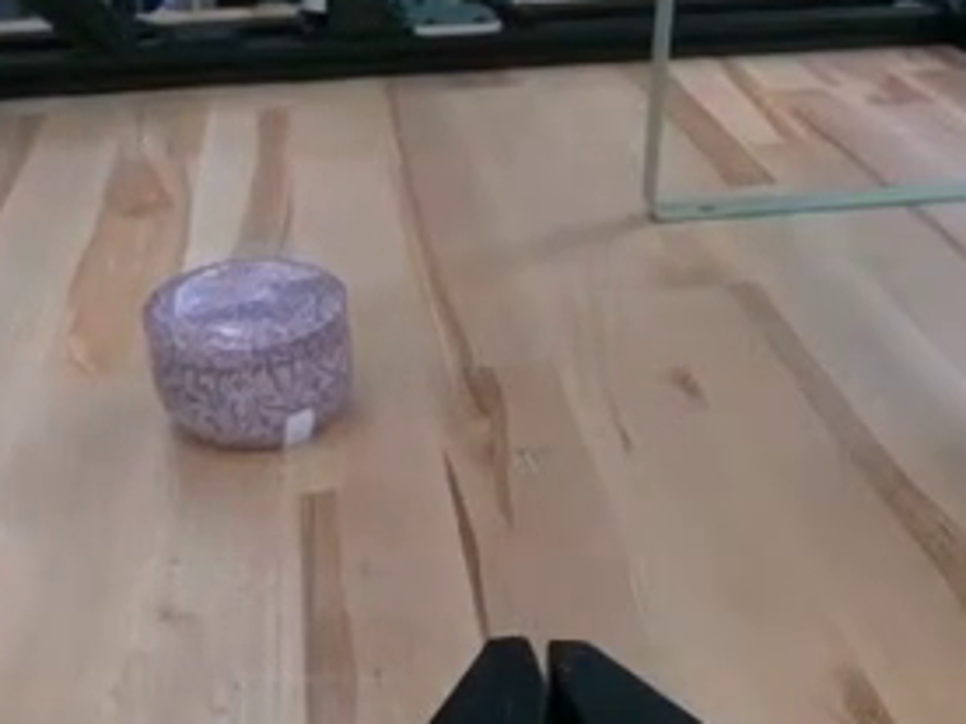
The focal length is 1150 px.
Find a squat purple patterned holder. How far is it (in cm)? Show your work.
Position in the image: (253, 316)
Edge pixels: (152, 353), (348, 353)
Apparent span = 348 - 152 = 196 px
True span ≈ 5.7 cm
Distance = focal length · true span / apparent span = 1150 · 5.7 / 196 = 33.4 cm
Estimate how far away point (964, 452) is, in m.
0.340
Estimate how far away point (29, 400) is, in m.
0.378
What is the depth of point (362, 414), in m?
0.365
